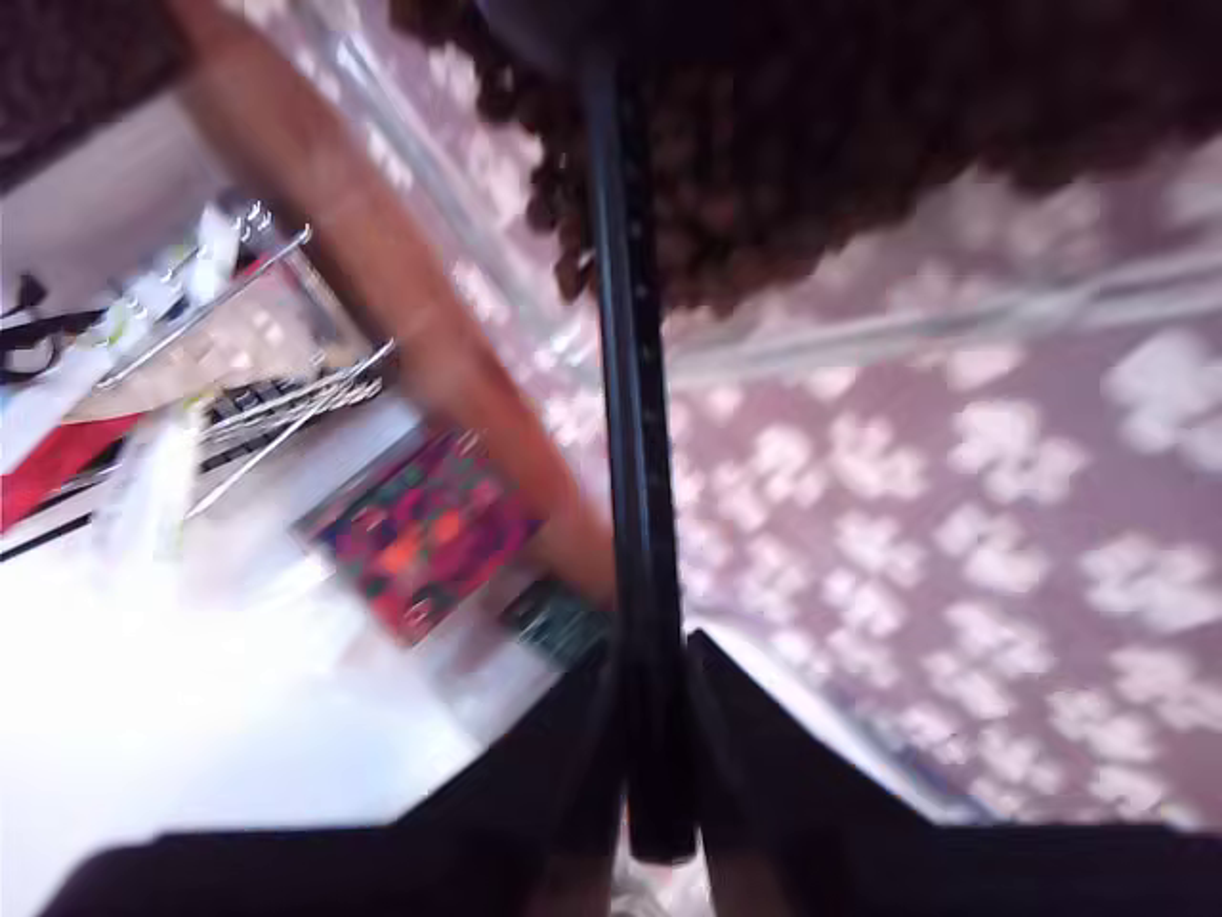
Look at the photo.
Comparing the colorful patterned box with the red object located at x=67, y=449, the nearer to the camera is the red object.
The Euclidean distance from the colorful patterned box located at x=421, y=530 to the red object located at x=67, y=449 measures 200 mm.
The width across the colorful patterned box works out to 114 mm.
